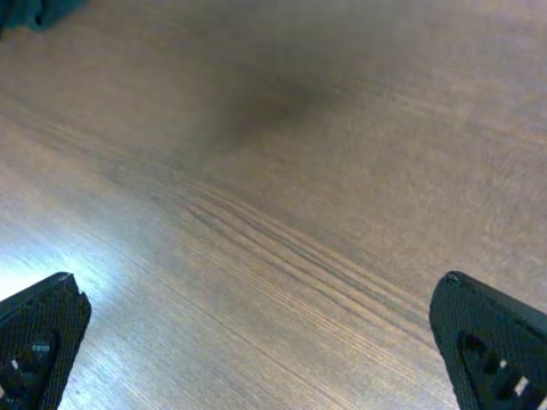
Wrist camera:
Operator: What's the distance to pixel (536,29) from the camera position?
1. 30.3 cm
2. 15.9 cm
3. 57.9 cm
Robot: 1.
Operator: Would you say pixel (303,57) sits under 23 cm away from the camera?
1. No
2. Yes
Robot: 1.
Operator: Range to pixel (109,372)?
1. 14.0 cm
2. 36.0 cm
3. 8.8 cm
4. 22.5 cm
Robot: 2.
